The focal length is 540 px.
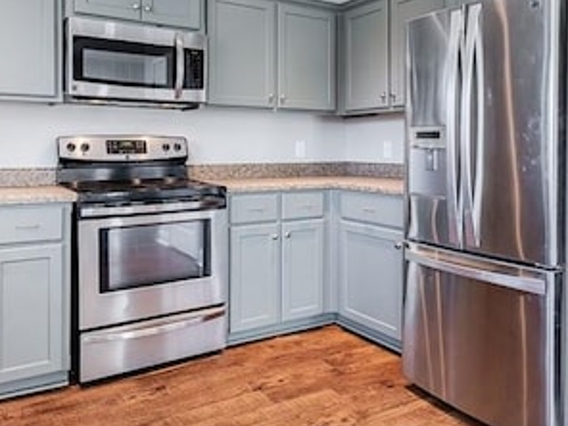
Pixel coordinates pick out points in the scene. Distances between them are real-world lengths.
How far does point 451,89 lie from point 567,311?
38.7 inches

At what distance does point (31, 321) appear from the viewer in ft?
8.60

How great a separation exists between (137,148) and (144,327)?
1.05 meters

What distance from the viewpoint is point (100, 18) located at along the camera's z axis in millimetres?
2810

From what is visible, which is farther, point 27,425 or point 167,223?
point 167,223

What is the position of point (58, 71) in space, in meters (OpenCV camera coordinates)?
(-1.19, -0.75, 2.82)

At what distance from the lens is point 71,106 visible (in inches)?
123

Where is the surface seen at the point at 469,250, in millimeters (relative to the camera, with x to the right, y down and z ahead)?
(782, 148, 2316)

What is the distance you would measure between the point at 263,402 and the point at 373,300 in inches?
38.0

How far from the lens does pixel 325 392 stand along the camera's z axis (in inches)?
107

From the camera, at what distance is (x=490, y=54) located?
2.11 metres

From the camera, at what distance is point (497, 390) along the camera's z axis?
89.4 inches

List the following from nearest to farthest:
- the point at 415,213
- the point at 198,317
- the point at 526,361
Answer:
the point at 526,361, the point at 415,213, the point at 198,317

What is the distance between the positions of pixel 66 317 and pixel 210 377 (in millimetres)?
770

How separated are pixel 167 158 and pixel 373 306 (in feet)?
5.04

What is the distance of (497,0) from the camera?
6.75ft

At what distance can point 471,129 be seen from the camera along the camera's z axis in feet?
7.27

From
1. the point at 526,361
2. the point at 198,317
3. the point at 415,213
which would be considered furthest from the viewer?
the point at 198,317

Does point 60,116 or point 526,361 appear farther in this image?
point 60,116

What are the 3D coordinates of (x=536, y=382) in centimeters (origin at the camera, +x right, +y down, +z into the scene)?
(95, 63, 213)

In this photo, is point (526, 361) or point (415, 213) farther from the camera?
point (415, 213)

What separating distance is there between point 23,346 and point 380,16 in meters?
2.78

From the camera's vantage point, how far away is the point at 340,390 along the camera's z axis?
108 inches
